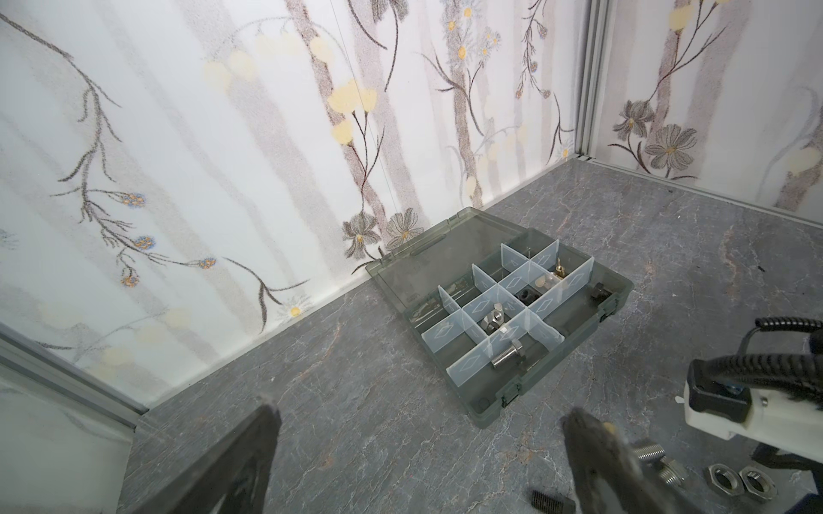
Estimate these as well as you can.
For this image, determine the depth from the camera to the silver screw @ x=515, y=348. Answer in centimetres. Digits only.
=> 40.6
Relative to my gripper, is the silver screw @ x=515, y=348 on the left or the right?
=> right
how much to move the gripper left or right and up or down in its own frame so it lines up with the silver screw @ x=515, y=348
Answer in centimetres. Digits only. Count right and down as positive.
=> 13.9, 20.8
